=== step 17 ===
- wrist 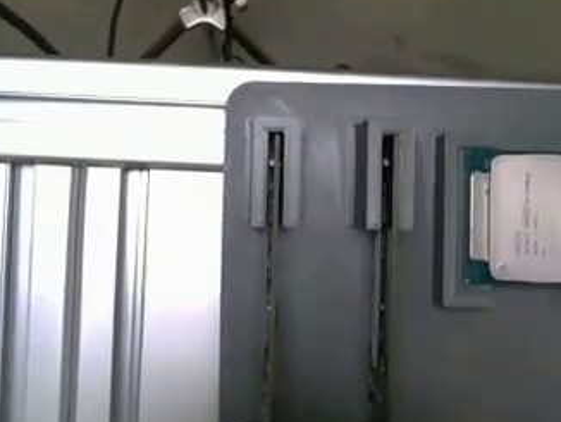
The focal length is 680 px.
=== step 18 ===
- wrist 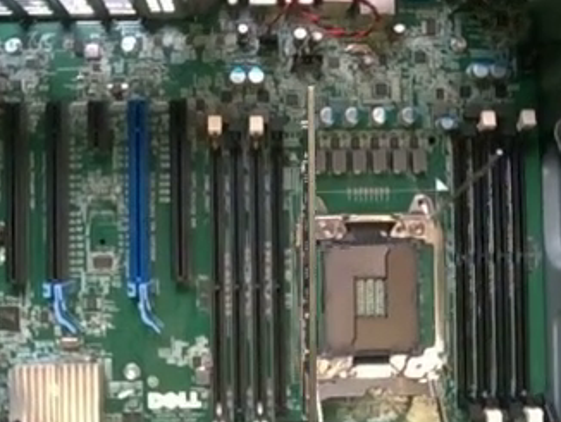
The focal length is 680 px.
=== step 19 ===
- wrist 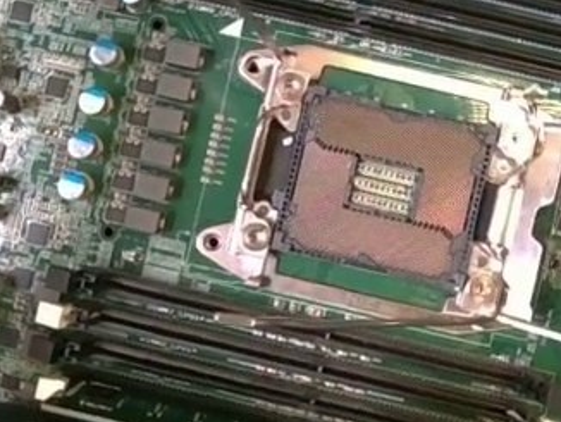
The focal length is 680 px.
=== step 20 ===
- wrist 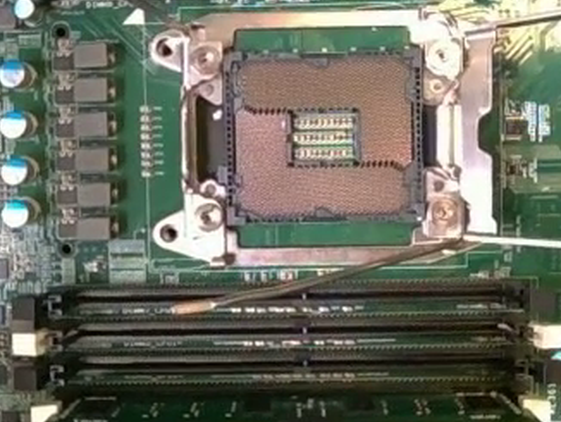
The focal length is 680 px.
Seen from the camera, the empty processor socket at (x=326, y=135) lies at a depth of 20.4 centimetres.
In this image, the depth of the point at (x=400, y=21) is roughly 20.3 centimetres.
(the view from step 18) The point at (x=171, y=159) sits 33.7 centimetres from the camera.
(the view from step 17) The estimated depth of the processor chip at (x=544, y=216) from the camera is 22.5 centimetres.
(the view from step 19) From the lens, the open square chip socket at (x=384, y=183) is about 20.9 centimetres away.
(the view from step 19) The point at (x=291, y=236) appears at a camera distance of 20.7 centimetres.
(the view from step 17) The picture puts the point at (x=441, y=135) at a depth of 23.2 centimetres.
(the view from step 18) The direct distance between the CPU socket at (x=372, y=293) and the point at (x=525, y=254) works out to 8.2 centimetres.
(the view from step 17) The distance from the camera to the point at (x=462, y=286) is 22.8 centimetres.
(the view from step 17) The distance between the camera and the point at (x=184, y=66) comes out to 23.9 centimetres.
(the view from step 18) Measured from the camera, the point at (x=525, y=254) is 35.2 centimetres away.
